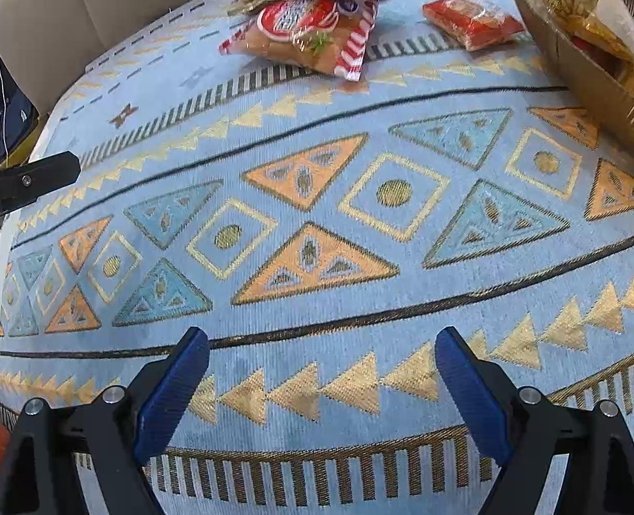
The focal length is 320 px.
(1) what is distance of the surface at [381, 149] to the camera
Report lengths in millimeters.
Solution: 176 millimeters
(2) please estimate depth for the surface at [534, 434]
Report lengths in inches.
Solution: 2.1 inches
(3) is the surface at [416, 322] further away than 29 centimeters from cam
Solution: No
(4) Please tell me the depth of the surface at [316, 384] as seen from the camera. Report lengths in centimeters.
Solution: 13.8 centimeters
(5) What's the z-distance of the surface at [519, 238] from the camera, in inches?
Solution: 5.4 inches
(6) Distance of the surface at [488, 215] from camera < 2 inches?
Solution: No
